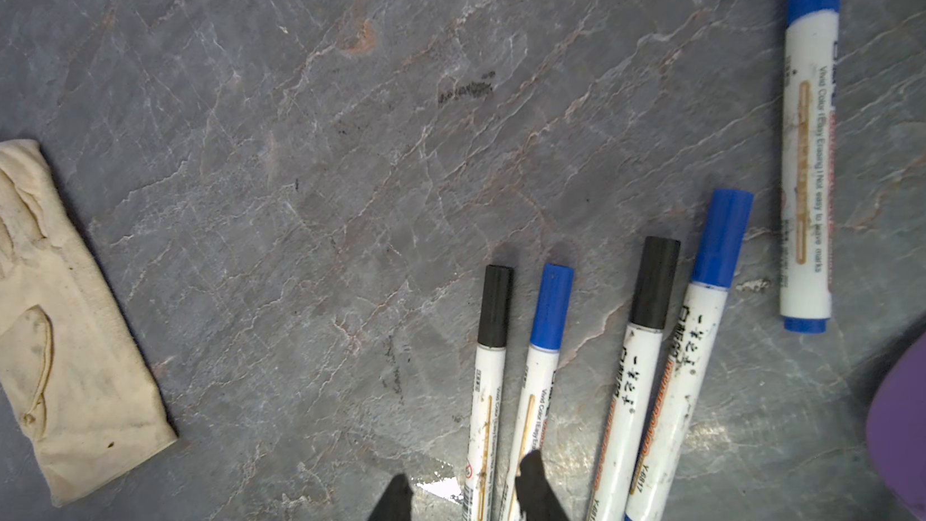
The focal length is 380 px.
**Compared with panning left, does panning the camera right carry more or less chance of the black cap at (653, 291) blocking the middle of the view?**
More.

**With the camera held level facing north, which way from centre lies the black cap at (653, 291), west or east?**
East.

